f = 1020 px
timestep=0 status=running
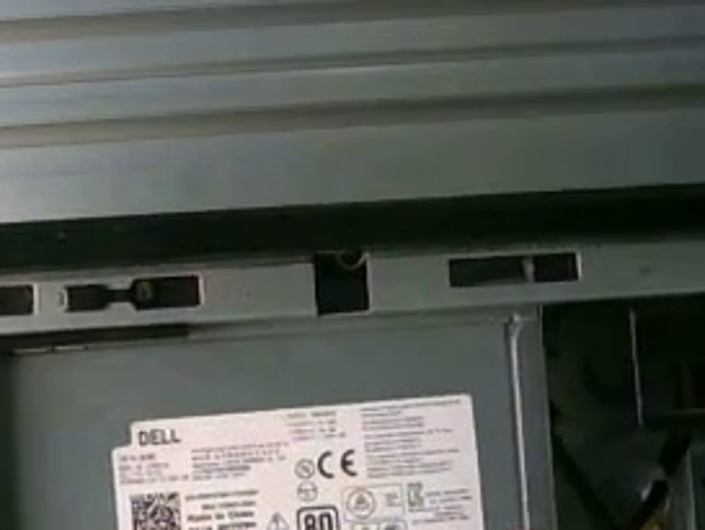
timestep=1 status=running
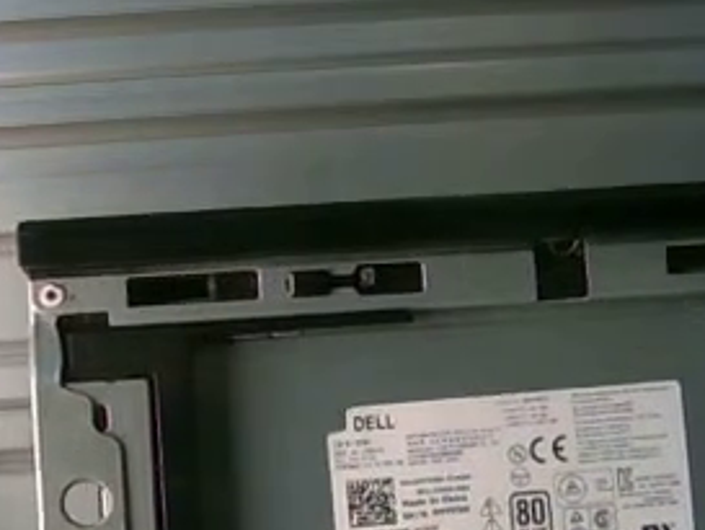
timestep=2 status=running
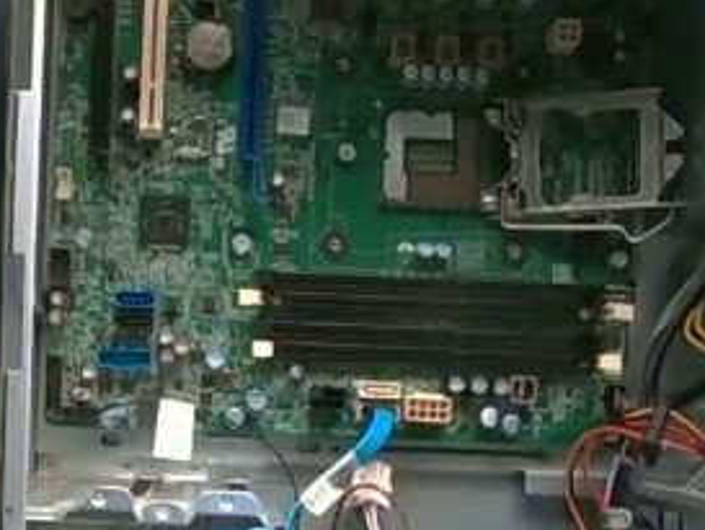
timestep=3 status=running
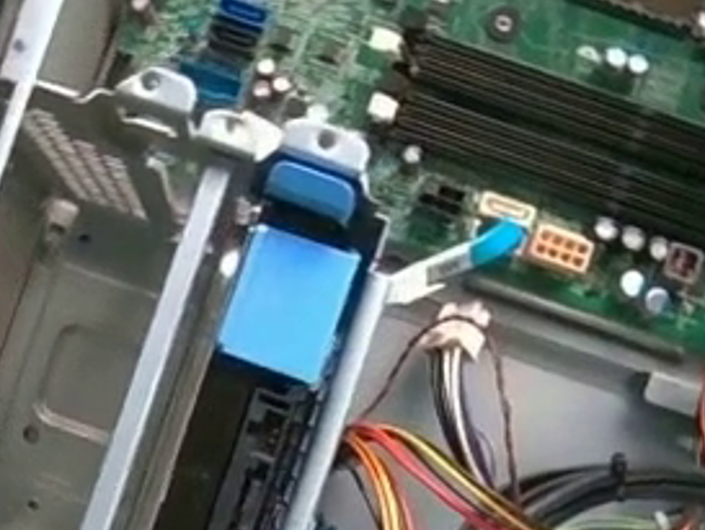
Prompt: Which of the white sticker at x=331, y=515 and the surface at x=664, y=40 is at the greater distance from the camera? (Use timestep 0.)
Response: surface at x=664, y=40

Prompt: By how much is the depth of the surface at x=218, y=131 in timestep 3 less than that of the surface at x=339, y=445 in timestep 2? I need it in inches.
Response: 9.3

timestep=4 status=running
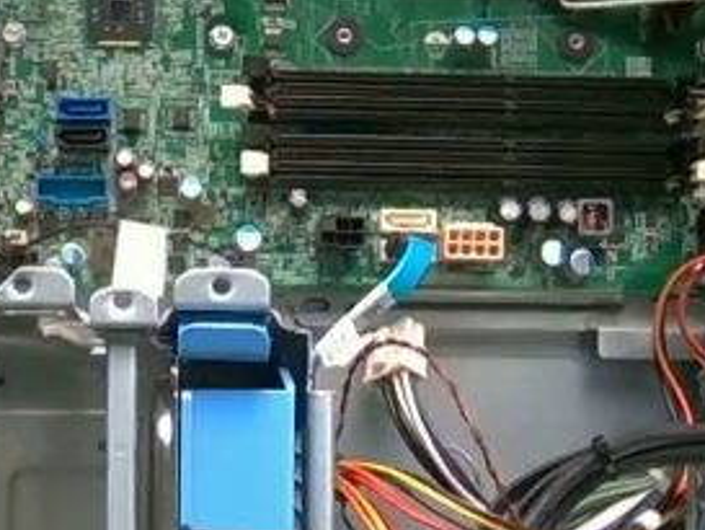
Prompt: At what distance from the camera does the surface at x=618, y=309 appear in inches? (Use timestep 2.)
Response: 16.9

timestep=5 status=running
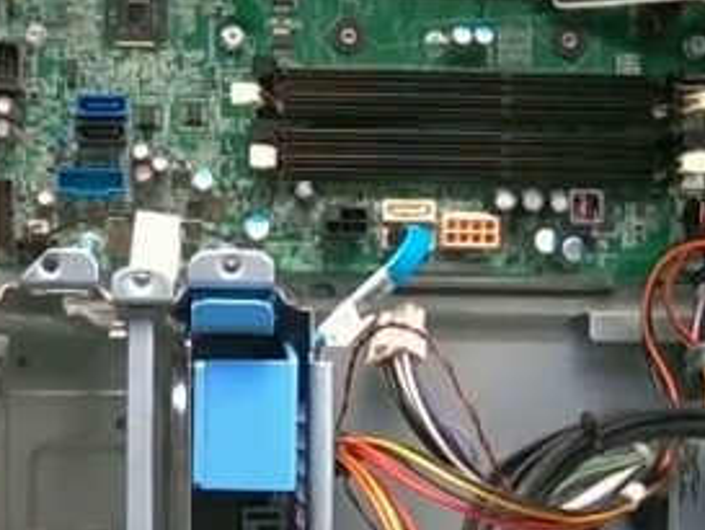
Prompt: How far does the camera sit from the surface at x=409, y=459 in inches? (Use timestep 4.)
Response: 13.3

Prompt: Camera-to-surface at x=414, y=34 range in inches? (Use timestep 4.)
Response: 13.6

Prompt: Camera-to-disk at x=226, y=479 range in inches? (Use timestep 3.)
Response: 7.8

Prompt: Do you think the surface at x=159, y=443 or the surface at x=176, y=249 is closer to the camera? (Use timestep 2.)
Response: surface at x=159, y=443

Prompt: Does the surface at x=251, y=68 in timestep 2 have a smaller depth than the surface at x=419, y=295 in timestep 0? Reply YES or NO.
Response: NO

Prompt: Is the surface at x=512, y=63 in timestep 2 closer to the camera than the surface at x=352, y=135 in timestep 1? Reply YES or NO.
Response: NO

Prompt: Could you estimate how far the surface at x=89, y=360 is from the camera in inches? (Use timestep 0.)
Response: 8.2

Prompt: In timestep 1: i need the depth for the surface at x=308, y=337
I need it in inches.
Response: 8.6

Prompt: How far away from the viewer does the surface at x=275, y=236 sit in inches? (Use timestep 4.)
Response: 13.0

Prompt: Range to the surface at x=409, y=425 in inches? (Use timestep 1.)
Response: 8.6

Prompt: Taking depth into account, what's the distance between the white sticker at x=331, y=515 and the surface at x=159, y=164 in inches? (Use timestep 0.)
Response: 7.8

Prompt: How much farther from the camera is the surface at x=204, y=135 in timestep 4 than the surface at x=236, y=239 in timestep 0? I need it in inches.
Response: 4.8

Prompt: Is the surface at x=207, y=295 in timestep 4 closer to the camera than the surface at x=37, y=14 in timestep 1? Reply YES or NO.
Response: YES

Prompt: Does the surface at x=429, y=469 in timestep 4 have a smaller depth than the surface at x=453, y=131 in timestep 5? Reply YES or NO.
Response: YES

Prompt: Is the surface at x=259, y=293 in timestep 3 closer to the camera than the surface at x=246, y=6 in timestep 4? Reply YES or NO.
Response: YES

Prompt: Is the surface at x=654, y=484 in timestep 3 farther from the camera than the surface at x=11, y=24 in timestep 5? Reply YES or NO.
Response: NO

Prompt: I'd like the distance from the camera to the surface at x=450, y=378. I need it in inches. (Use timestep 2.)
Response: 16.8

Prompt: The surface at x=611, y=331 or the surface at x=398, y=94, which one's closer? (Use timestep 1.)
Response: surface at x=611, y=331

